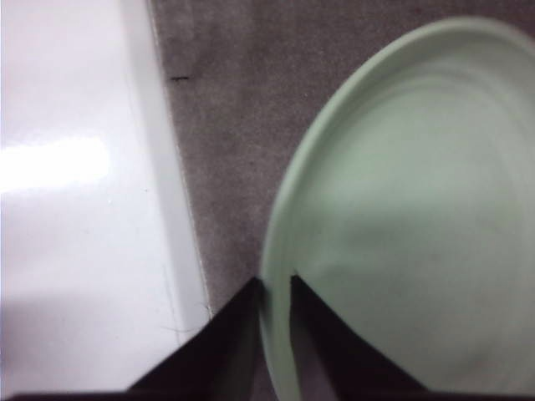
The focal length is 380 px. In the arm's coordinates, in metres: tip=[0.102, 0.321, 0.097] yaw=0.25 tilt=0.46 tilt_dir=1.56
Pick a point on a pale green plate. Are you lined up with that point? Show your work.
Pale green plate: at (404, 215)
Where the gripper would land: (277, 289)
Error right in the picture ≈ 0.054 m
Error up in the picture ≈ 0.026 m
Picture right, in the arm's axes = (cos(yaw), sin(yaw)) = (cos(0.25), sin(0.25)) = (0.969, 0.247)
Picture up, in the arm's axes = (-sin(yaw), cos(yaw)) = (-0.247, 0.969)
Move = error right * picture right + error up * picture up = 0.054 * (0.969, 0.247) + 0.026 * (-0.247, 0.969) = (0.046, 0.039) m
Target = tip + move = (0.102, 0.321) + (0.046, 0.039) = (0.148, 0.360) m
Length of the move = sqrt(0.046^2 + 0.039^2) = 0.060 m
Lined up (within 0.02 m)? 0.060 >= 0.02, so no
